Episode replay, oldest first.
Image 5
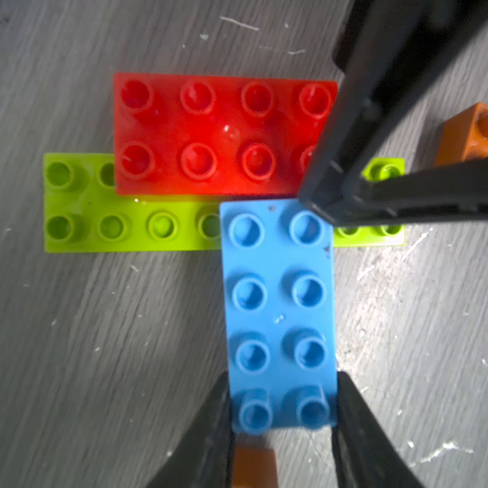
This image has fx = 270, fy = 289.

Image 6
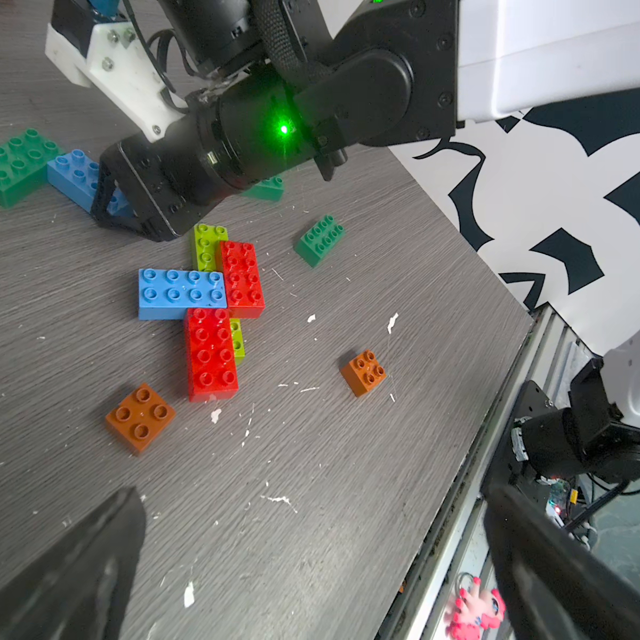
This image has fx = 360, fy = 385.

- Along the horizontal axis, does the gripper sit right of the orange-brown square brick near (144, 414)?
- Yes
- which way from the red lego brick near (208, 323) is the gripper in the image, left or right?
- Right
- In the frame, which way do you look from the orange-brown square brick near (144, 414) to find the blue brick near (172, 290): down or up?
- Up
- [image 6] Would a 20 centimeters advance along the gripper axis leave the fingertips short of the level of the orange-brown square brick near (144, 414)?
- No
